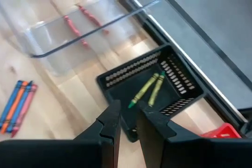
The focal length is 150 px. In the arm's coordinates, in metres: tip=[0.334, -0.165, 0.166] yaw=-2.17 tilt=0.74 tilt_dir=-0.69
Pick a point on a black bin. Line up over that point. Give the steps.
Black bin: at (150, 90)
Going straight down, the gripper lands at: (114, 130)
Gap right in the picture: about 0.068 m
Gap up in the picture: about 0.074 m
Picture right, in the arm's axes = (cos(yaw), sin(yaw)) = (cos(-2.17), sin(-2.17)) = (-0.564, -0.826)
Picture up, in the arm's axes = (-sin(yaw), cos(yaw)) = (0.826, -0.564)
Move = gap right * picture right + gap up * picture up = 0.068 * (-0.564, -0.826) + 0.074 * (0.826, -0.564) = (0.023, -0.098) m
New position = tip + move = (0.334, -0.165) + (0.023, -0.098) = (0.357, -0.263) m
Length of the move = sqrt(0.023^2 + (-0.098)^2) = 0.101 m
Lined up before the move (within 0.02 m)? 0.101 >= 0.02, so no
